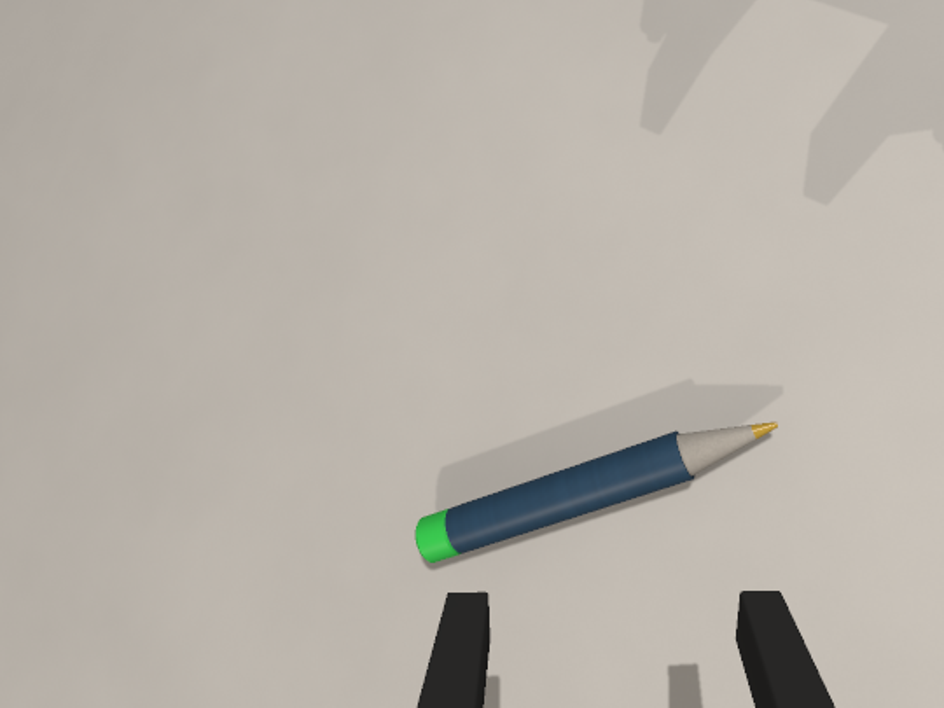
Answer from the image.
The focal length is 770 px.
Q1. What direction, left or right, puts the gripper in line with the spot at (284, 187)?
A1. Left.

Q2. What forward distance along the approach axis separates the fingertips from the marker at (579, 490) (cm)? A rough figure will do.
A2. Still 7 centimetres.

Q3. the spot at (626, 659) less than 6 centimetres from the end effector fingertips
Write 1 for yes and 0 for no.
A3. 0

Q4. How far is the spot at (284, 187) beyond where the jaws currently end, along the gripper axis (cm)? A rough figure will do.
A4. It's 19 centimetres.

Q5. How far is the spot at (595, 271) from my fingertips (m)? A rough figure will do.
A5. 0.12 metres from the fingertips.

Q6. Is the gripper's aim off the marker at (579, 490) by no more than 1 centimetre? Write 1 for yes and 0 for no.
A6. 0

